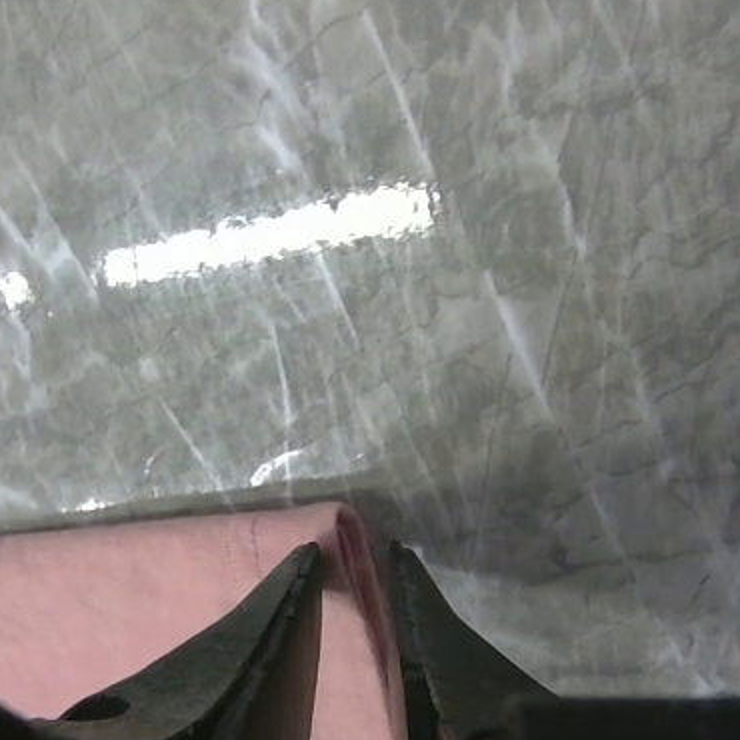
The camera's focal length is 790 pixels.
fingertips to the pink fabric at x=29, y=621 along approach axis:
2 cm
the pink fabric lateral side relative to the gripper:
left
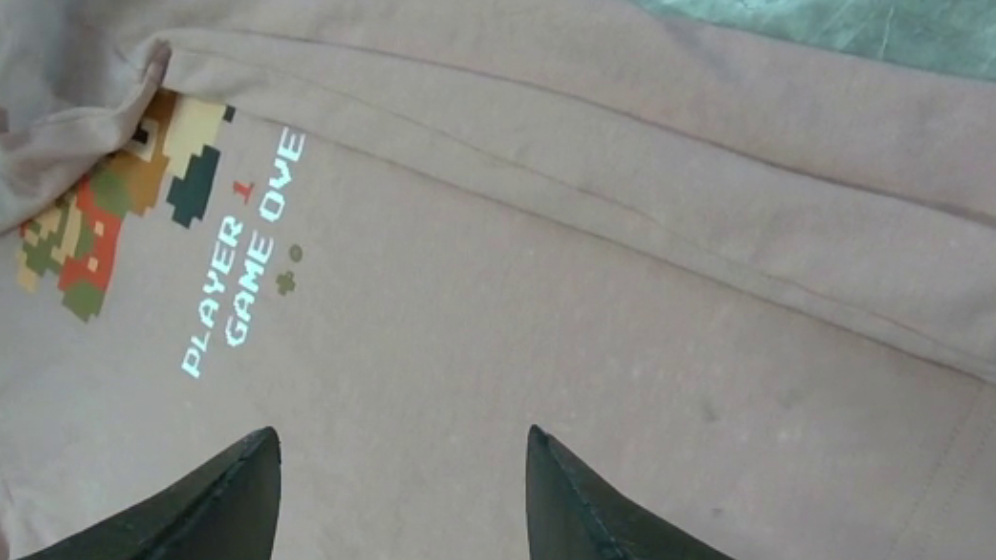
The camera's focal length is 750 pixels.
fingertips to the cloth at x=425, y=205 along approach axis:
15 cm
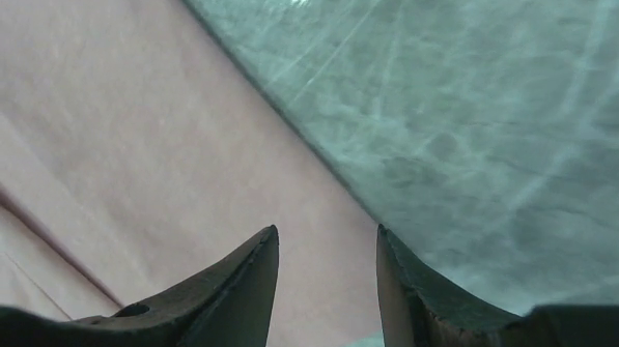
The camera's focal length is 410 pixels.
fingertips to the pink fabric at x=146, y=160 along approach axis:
5 cm
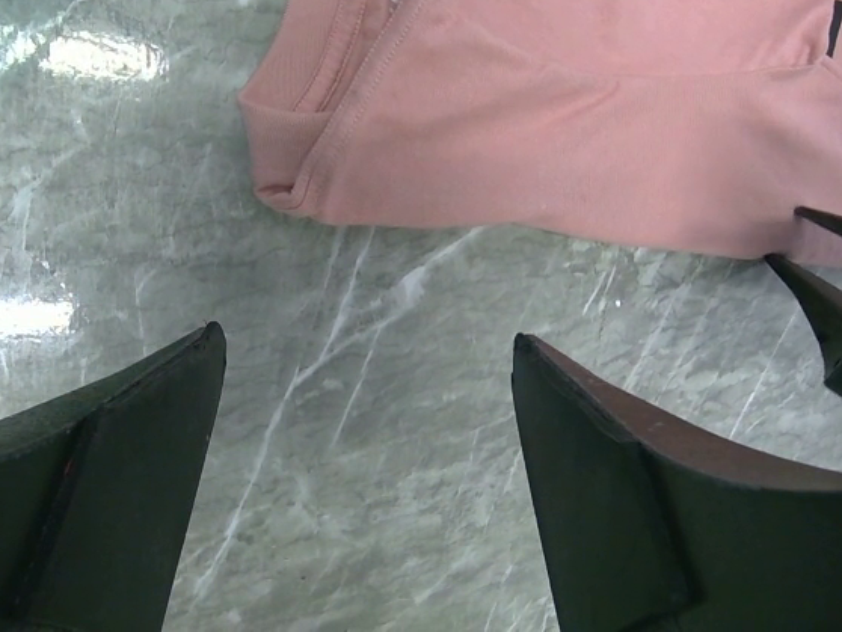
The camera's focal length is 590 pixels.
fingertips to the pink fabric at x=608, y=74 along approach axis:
16 cm
